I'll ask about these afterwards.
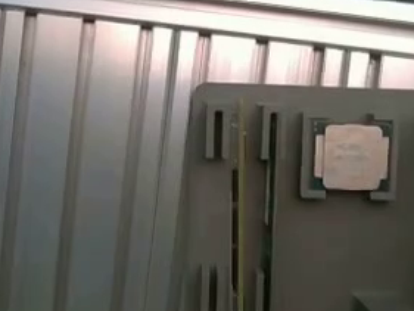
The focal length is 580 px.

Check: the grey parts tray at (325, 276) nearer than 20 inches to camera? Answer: yes
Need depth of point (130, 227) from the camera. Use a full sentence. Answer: From the lens, point (130, 227) is about 16.0 inches away.
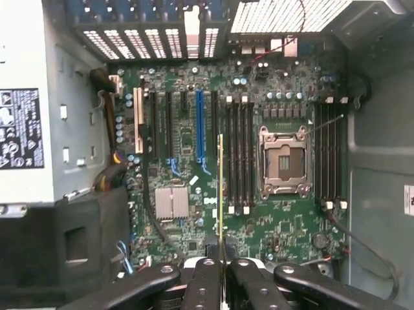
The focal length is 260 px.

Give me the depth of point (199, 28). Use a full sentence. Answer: The scene depth at point (199, 28) is 9.9 inches.
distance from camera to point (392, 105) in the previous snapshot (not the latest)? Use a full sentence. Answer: The range from the camera to point (392, 105) in the previous snapshot (not the latest) is 15.6 inches.
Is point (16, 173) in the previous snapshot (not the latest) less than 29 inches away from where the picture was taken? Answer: yes
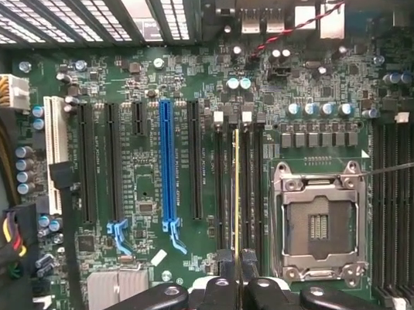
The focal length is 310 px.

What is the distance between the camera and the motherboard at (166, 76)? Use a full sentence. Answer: Relative to the camera, the motherboard at (166, 76) sits at a depth of 9.2 inches.
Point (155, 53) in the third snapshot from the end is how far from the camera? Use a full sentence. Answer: Seen from the camera, point (155, 53) in the third snapshot from the end lies at a depth of 15.7 inches.
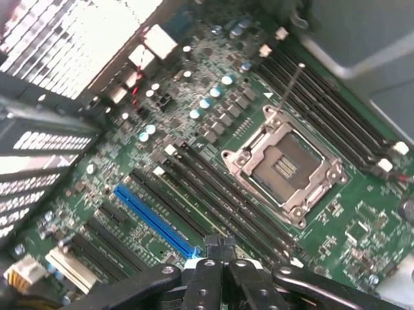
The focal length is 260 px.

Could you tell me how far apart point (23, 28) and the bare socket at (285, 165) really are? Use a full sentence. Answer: Between point (23, 28) and the bare socket at (285, 165), the distance is 8.1 inches.
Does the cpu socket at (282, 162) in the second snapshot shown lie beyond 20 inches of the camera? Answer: no
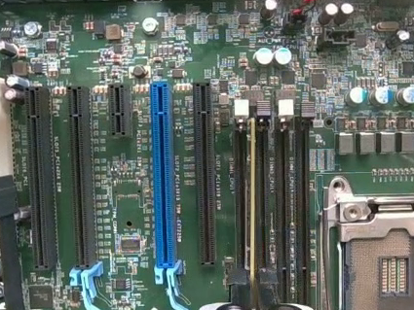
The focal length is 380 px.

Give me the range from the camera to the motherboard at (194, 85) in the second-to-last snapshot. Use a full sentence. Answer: The motherboard at (194, 85) in the second-to-last snapshot lies at roughly 9.1 inches from the camera.
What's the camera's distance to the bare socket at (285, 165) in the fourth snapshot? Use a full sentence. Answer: Relative to the camera, the bare socket at (285, 165) in the fourth snapshot sits at a depth of 9.1 inches.
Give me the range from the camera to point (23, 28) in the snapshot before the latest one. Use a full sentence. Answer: From where the picture was taken, point (23, 28) in the snapshot before the latest one is about 4.6 inches away.
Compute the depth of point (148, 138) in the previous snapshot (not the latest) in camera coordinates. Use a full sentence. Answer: Point (148, 138) in the previous snapshot (not the latest) lies at roughly 9.1 inches from the camera.
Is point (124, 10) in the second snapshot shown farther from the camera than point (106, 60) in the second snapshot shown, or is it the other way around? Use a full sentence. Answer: Of point (124, 10) in the second snapshot shown and point (106, 60) in the second snapshot shown, the one farther from the camera is point (106, 60) in the second snapshot shown.
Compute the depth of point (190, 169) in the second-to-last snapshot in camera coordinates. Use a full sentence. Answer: Point (190, 169) in the second-to-last snapshot is at a depth of 9.1 inches.
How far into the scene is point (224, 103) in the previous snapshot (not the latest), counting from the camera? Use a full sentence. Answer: The camera is separated from point (224, 103) in the previous snapshot (not the latest) by 9.1 inches.
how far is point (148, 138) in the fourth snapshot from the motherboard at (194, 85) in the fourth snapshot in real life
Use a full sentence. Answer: The distance from the motherboard at (194, 85) in the fourth snapshot to point (148, 138) in the fourth snapshot is 2.5 inches.
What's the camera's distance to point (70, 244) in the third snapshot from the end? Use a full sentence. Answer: From the lens, point (70, 244) in the third snapshot from the end is about 9.1 inches away.
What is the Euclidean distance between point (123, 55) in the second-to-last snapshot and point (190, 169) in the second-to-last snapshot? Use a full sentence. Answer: The real-world distance between point (123, 55) in the second-to-last snapshot and point (190, 169) in the second-to-last snapshot is approximately 4.3 inches.
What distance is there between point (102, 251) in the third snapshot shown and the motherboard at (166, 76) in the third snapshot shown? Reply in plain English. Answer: Straight-line distance, point (102, 251) in the third snapshot shown to the motherboard at (166, 76) in the third snapshot shown: 5.7 inches.
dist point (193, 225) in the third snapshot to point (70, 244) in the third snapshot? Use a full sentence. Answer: The straight-line distance between point (193, 225) in the third snapshot and point (70, 244) in the third snapshot is 3.7 inches.
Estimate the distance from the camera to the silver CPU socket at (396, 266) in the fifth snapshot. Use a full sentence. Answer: The silver CPU socket at (396, 266) in the fifth snapshot has a depth from the camera of 7.5 inches.
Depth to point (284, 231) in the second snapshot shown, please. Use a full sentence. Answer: The distance from the camera to point (284, 231) in the second snapshot shown is 14.3 inches.
